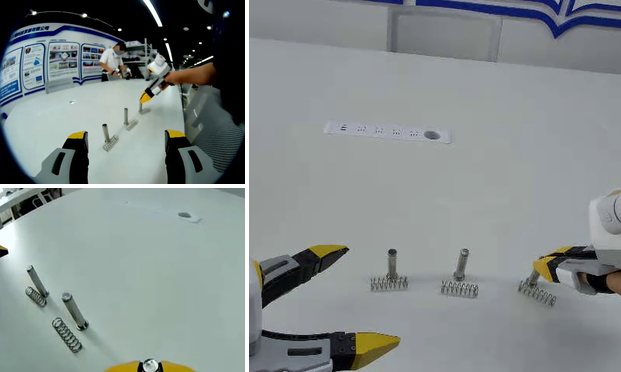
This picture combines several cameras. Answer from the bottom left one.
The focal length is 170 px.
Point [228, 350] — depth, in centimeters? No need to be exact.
roughly 15 cm

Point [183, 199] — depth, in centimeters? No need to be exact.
roughly 55 cm

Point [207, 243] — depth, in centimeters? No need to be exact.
roughly 31 cm

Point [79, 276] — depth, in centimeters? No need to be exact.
roughly 28 cm

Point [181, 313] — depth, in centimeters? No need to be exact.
roughly 20 cm

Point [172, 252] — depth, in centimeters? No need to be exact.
roughly 30 cm

